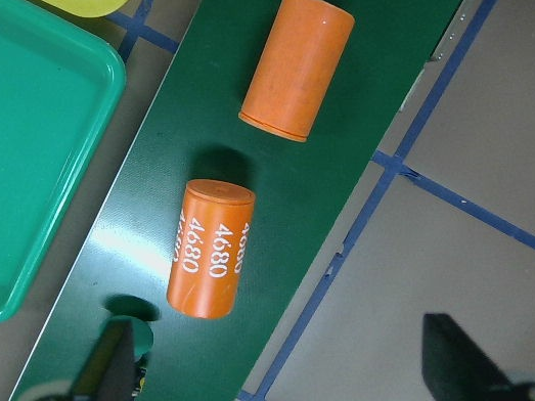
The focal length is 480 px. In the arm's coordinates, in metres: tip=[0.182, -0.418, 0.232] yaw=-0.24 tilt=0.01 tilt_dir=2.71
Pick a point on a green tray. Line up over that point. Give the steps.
Green tray: at (15, 89)
Going straight down, the gripper lands at: (259, 212)
Gap right in the picture ≈ -0.191 m
Gap up in the picture ≈ 0.090 m
Picture right, in the arm's axes = (cos(yaw), sin(yaw)) = (cos(-0.24), sin(-0.24)) = (0.971, -0.238)
Picture up, in the arm's axes = (-sin(yaw), cos(yaw)) = (0.238, 0.971)
Move = gap right × picture right + gap up × picture up = -0.191 × (0.971, -0.238) + 0.090 × (0.238, 0.971) = (-0.164, 0.133) m
Goal = tip + move = (0.182, -0.418) + (-0.164, 0.133) = (0.018, -0.285) m
Distance to move = √((-0.164)² + 0.133²) = 0.211 m
Already lined up (within 0.02 m)? 0.211 ≥ 0.02, so no
